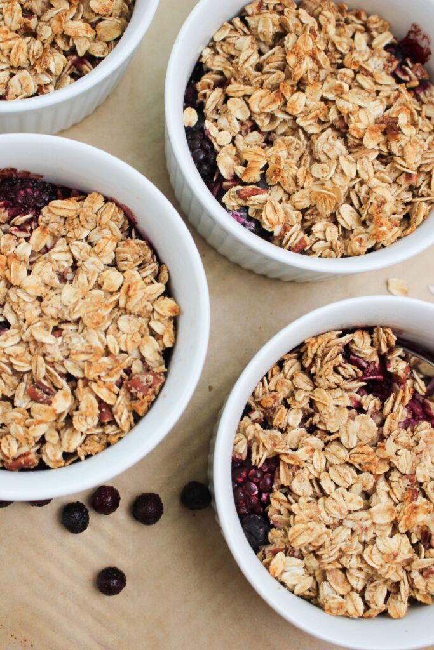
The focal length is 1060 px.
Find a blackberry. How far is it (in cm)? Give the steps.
Pixel: (252, 485)
Edge pixels: (244, 515), (267, 458)
Size in the image = sqrt((267 - 244)^2 + (515 - 458)^2) = 61 px
Physical size: about 2.1 cm
Depth = focal length * physical size / size in the image = 1060 * 2.1 / 61 = 36.5 cm
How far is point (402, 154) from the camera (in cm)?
37.1
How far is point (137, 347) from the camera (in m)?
0.345
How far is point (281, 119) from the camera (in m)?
0.370
